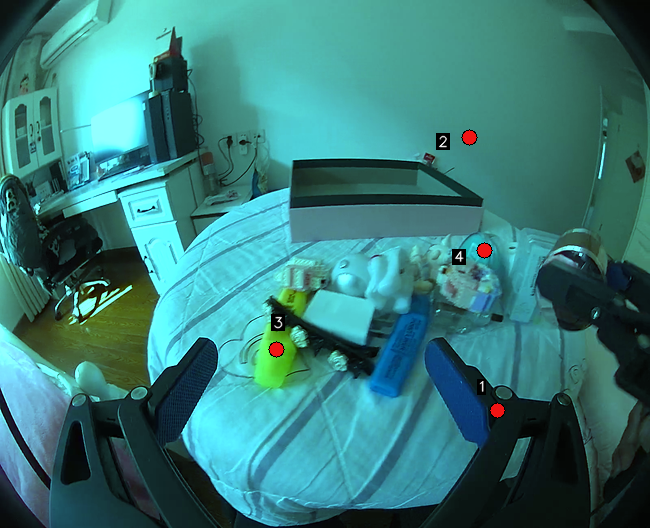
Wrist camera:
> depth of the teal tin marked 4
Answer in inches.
7.7 in.
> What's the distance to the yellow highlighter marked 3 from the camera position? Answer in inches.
6.4 in.
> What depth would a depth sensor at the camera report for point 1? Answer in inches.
2.2 in.
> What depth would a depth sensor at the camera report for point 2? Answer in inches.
52.3 in.
